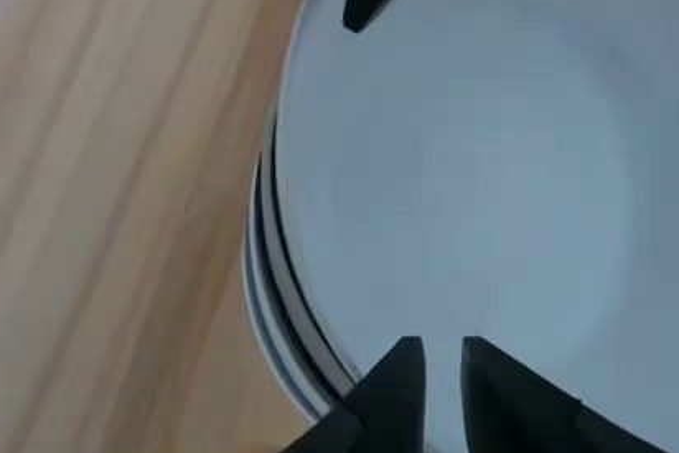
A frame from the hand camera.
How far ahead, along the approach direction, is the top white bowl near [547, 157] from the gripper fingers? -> About 6.9 centimeters.
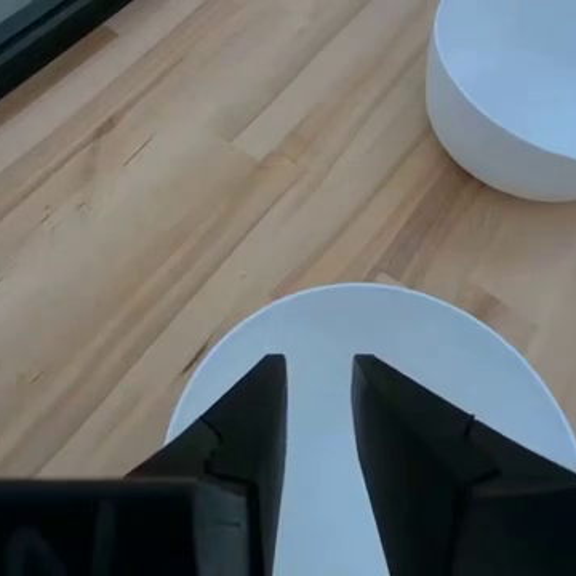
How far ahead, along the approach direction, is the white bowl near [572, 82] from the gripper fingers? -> About 27.4 centimeters.
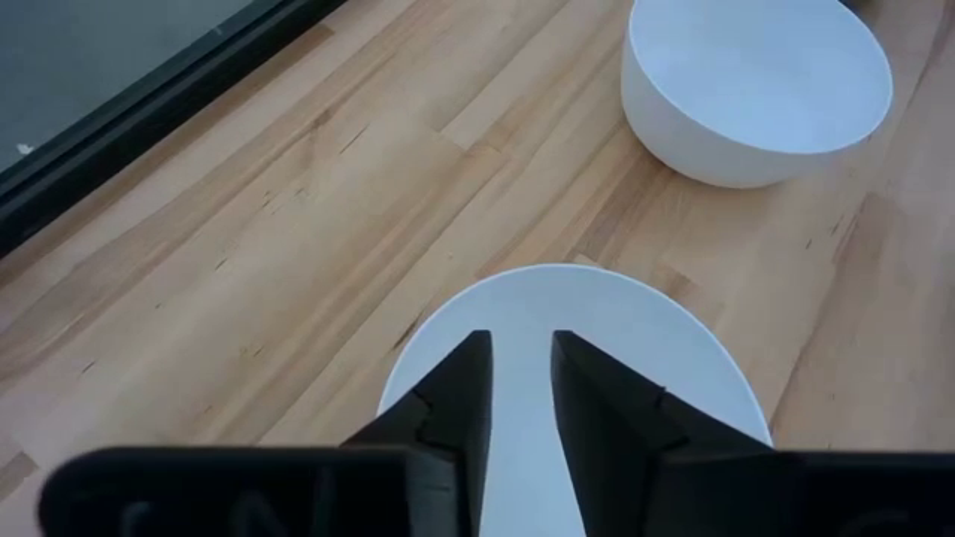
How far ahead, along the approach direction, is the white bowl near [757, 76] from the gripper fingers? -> About 27.4 centimeters.
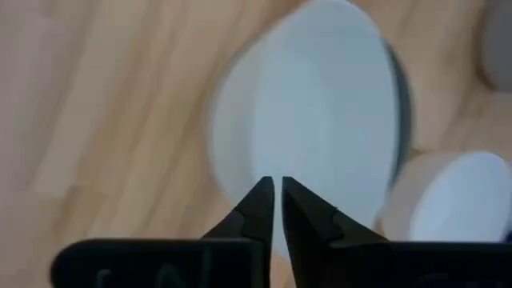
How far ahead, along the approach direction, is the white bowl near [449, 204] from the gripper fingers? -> About 20.3 centimeters.
